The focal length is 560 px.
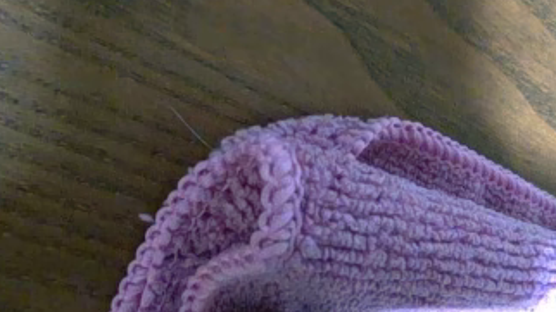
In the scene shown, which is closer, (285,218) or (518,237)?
(285,218)

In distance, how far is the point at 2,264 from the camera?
7.6cm

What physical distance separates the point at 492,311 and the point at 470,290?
0.036 ft

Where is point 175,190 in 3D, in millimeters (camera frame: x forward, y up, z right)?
(85, -5, -15)

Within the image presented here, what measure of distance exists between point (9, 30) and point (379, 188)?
5.8cm

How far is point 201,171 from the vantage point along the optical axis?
0.272 ft

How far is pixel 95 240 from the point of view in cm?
8.2

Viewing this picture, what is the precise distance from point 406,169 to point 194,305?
0.046 metres

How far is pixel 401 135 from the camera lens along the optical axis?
99mm

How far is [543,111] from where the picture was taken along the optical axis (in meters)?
0.121

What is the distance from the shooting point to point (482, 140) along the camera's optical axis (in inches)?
4.49

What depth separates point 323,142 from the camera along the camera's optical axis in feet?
0.299

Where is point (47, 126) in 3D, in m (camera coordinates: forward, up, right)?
(0.075, 0.004, -0.031)

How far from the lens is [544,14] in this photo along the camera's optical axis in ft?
0.376

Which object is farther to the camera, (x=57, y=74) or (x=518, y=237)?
(x=518, y=237)

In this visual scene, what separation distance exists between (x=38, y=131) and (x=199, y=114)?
0.89 inches

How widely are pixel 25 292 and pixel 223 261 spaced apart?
2.8 centimetres

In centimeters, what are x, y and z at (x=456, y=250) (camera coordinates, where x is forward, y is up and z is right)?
(9.9, -1.7, 3.2)

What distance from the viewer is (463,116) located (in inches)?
4.33

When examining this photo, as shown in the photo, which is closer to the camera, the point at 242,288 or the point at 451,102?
the point at 242,288

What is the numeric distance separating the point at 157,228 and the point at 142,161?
0.010 metres
